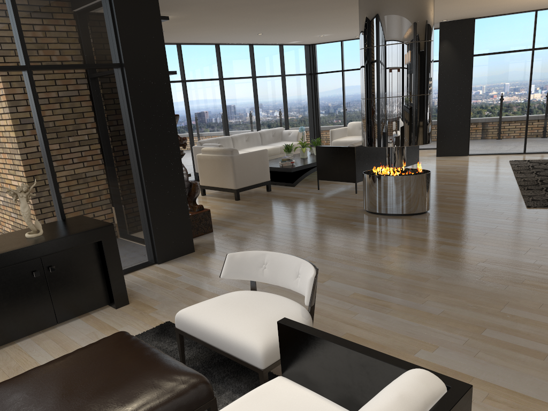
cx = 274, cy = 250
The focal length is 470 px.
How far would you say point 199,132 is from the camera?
33.1ft

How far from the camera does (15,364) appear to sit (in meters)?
3.34

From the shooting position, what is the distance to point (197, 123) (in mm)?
10008

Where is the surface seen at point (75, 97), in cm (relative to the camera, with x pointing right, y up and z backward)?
(-181, 140, -432)

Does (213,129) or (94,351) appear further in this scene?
(213,129)

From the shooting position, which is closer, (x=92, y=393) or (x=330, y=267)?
(x=92, y=393)

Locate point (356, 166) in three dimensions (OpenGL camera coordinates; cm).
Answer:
(131, 134, -751)

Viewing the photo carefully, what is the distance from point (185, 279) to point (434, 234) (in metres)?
2.79

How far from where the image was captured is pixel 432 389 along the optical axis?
1.42 meters

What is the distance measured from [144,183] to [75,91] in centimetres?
105

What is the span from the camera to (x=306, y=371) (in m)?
1.95

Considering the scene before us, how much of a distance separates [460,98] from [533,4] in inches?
84.0

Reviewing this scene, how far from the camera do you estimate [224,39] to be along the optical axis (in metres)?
9.45

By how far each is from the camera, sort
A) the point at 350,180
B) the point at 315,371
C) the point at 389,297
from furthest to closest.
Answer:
the point at 350,180, the point at 389,297, the point at 315,371

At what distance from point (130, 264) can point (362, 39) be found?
151 inches

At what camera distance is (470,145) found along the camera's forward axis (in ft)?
33.8

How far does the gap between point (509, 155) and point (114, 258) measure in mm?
8796

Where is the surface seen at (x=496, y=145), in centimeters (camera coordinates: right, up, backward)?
(475, 225, -1010)

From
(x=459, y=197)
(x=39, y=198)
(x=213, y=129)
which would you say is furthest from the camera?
(x=213, y=129)

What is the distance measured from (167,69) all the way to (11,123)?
1.60 meters

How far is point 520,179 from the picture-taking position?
7542 millimetres

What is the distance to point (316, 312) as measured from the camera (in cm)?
371
